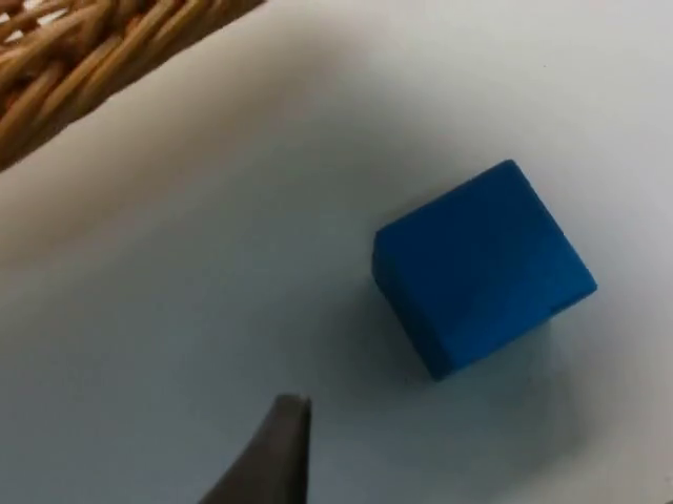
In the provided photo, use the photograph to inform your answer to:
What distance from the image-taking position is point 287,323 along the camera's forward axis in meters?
0.24

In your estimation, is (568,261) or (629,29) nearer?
(568,261)

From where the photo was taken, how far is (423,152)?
0.841 ft

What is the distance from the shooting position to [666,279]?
241 mm

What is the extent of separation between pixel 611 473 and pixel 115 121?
22.9cm

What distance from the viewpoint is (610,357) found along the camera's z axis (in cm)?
23.3

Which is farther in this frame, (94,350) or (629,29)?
(629,29)

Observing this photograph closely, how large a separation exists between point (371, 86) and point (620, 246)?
0.12 meters

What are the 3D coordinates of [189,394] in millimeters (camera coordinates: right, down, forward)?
(-53, 45, 232)

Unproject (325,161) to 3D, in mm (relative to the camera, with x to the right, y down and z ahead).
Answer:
(-4, -44, 256)

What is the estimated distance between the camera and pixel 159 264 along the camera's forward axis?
0.807 ft

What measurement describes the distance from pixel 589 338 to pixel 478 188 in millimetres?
81

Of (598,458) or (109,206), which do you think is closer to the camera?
(598,458)

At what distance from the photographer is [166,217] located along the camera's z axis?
0.824 feet

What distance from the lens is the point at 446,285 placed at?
187mm

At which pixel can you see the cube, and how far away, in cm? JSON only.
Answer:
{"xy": [481, 268], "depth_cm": 18.7}

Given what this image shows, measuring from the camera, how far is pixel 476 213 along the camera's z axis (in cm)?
19.2

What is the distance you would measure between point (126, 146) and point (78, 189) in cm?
2.6
